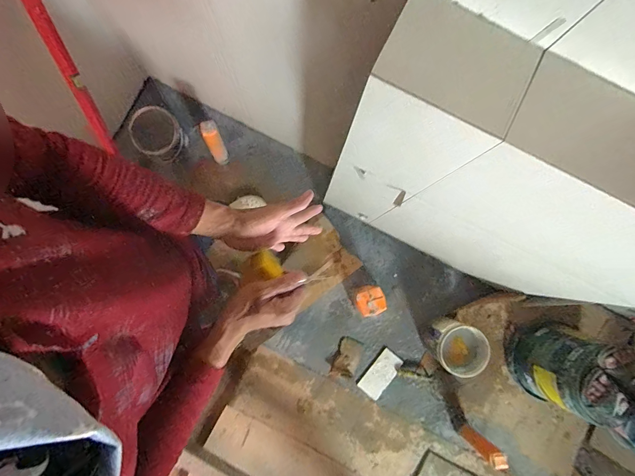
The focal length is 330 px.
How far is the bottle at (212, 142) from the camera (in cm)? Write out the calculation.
Opposite edges: (205, 121), (223, 165)
Real span ≈ 17.9 cm
Span in the image = sqrt((223 - 205)^2 + (165 - 121)^2) = 48 px
Distance from the camera = focal length * real span / span in the image = 330 * 17.9 / 48 = 123.1 cm
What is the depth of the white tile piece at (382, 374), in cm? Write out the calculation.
Opposite edges: (395, 354), (365, 393)
Real span ≈ 20.0 cm
Span in the image = sqrt((395 - 365)^2 + (393 - 354)^2) = 49 px
Distance from the camera = focal length * real span / span in the image = 330 * 20.0 / 49 = 134.7 cm
